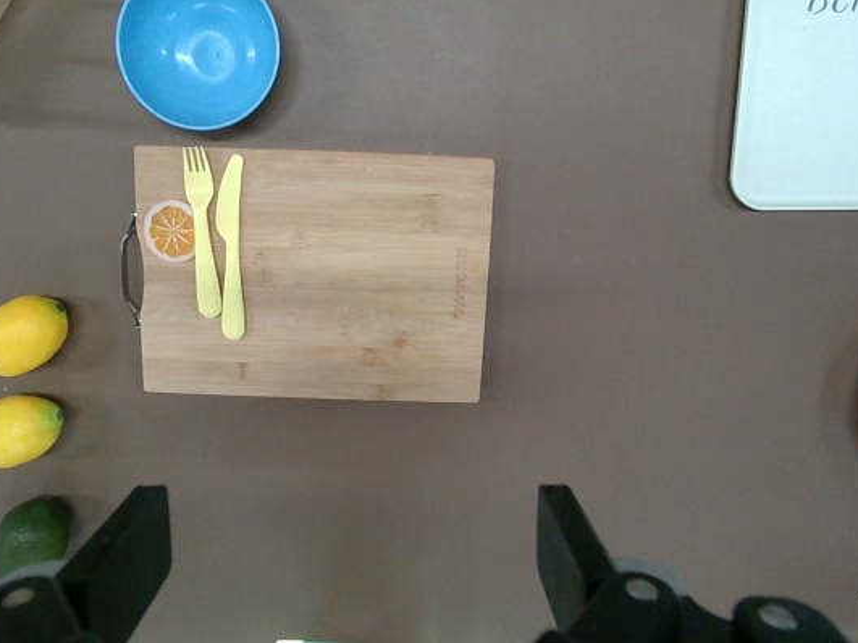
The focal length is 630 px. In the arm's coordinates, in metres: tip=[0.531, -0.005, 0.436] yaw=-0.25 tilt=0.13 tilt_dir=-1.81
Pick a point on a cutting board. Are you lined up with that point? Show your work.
Cutting board: pixel (365, 246)
Where the gripper would land: (382, 229)
Offset right in the picture ≈ -0.017 m
Offset up in the picture ≈ -0.016 m
Picture right, in the arm's axes = (cos(yaw), sin(yaw)) = (cos(-0.25), sin(-0.25)) = (0.969, -0.247)
Picture up, in the arm's axes = (-sin(yaw), cos(yaw)) = (0.247, 0.969)
Move = offset right × picture right + offset up × picture up = -0.017 × (0.969, -0.247) + (-0.016) × (0.247, 0.969) = (-0.020, -0.011) m
New position = tip + move = (0.531, -0.005) + (-0.020, -0.011) = (0.511, -0.016) m
Distance to move = √((-0.020)² + (-0.011)²) = 0.023 m
Lined up (within 0.02 m)? 0.023 ≥ 0.02, so no
